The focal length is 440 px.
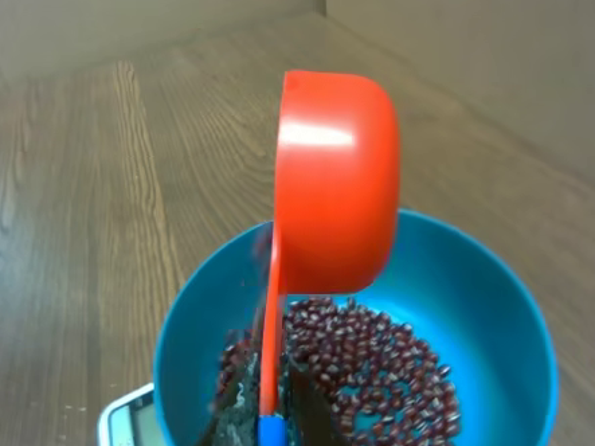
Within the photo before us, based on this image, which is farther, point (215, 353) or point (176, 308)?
point (215, 353)

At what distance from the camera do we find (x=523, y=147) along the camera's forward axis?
46.1 centimetres

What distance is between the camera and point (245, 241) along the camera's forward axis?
9.72 inches

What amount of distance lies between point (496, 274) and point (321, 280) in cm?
13.6

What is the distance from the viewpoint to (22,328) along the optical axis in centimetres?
34.7

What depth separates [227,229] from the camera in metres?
0.412

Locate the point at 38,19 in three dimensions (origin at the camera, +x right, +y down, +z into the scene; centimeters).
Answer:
(-46.1, -36.2, 75.6)

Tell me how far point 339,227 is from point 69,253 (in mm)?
388

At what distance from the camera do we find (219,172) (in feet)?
1.596

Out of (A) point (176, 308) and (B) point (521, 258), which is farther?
(B) point (521, 258)

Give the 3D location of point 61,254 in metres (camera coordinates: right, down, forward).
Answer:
(-0.228, 0.030, 0.412)

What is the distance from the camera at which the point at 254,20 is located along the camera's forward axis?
2.867ft

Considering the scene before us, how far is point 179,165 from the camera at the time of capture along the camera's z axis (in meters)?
0.506

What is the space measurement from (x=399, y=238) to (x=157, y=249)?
0.792 feet

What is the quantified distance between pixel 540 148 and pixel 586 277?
0.576ft

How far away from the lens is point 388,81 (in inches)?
24.25

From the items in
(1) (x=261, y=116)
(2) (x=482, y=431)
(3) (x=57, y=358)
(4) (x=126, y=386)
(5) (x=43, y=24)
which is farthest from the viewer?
(5) (x=43, y=24)

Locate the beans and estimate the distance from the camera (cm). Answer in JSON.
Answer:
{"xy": [380, 375], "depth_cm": 23.8}

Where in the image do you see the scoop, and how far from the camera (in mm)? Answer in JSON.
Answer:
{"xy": [336, 173], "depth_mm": 96}
